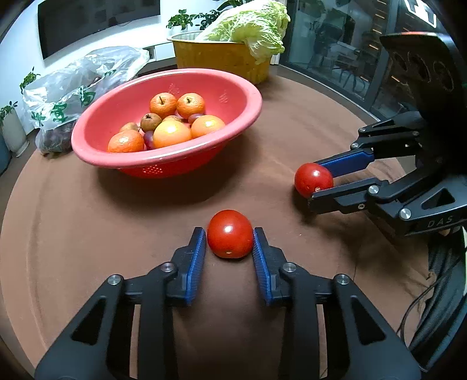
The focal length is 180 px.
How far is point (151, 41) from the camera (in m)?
1.31
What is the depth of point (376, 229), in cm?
13.3
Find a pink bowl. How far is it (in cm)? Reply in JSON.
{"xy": [231, 98], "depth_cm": 19.7}
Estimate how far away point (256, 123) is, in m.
0.23
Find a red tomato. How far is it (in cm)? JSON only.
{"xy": [229, 229], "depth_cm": 10.7}
